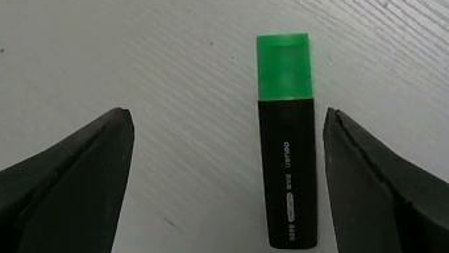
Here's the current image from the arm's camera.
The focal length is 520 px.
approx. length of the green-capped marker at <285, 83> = 4 inches
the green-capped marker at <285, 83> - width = 1 inch
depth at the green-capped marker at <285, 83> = 10 inches
